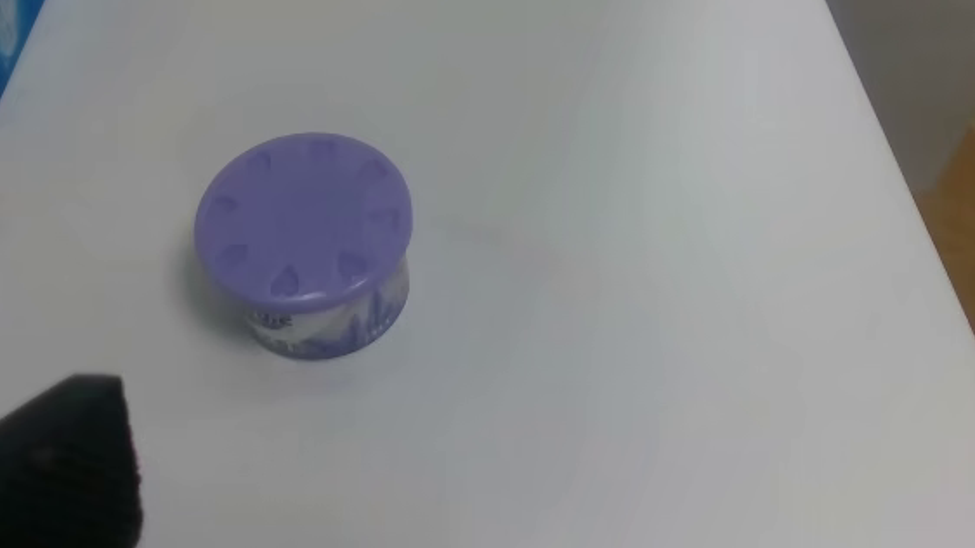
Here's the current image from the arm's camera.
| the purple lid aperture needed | 7.6 cm. |
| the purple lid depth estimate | 37.7 cm. |
